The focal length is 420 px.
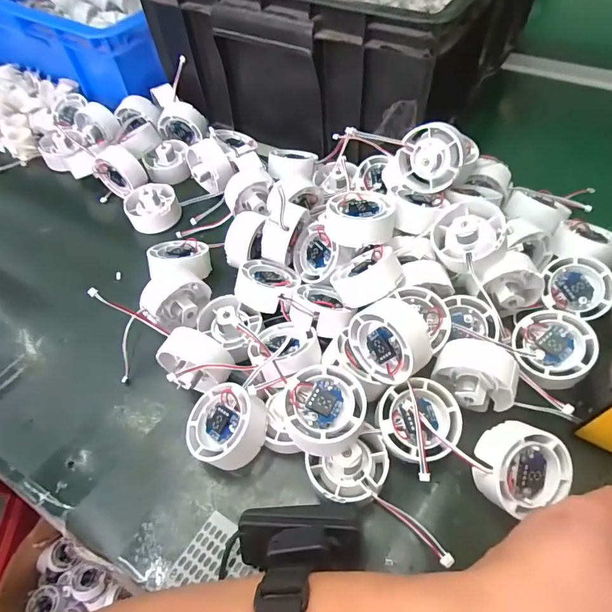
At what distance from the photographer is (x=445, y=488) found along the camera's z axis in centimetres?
27.6

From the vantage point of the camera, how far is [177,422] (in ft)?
1.081

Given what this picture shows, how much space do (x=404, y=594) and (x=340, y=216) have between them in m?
0.239

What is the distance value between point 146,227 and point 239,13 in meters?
0.227

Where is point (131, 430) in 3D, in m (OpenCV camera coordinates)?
(-0.137, 0.097, 0.326)

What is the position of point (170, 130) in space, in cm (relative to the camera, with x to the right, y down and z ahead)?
(-16.2, -21.0, 50.0)

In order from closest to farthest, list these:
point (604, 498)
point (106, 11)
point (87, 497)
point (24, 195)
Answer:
point (604, 498) < point (87, 497) < point (24, 195) < point (106, 11)

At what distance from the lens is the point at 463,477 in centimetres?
27.6

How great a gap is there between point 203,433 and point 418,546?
158 mm

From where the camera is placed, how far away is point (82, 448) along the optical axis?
314 mm

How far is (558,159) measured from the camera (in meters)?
1.287

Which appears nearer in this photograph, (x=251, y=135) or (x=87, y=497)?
(x=87, y=497)

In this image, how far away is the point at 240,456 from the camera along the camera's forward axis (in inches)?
10.83

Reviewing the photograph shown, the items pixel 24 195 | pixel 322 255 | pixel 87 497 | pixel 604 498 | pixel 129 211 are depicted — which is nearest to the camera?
pixel 604 498

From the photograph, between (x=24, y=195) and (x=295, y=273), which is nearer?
(x=295, y=273)

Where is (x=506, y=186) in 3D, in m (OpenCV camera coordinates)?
(0.189, -0.112, 0.393)

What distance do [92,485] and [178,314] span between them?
0.453ft

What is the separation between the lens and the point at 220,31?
16.28 inches

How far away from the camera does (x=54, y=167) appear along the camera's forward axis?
1.696 feet

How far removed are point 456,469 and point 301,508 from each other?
10.8cm

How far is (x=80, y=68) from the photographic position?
0.526 metres

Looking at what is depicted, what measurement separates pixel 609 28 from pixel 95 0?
0.905m

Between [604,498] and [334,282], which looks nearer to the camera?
[604,498]
